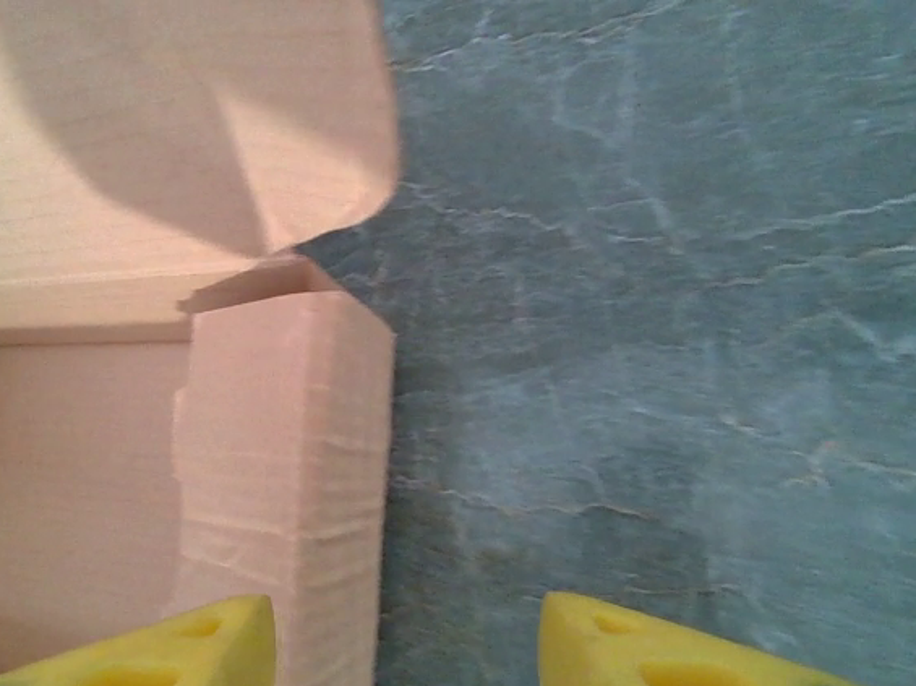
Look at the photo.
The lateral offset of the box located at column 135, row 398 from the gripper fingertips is 7.7 cm to the left.
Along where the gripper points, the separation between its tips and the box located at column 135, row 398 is 9.3 cm.
